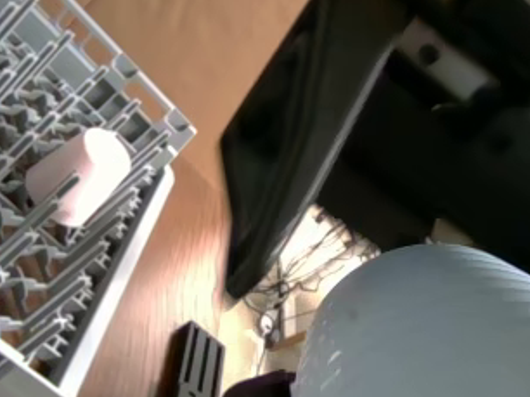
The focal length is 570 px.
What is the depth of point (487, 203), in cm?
16.6
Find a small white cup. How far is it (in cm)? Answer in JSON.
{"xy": [92, 156], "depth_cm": 53.4}
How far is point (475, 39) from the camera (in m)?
0.151
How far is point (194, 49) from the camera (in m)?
0.817
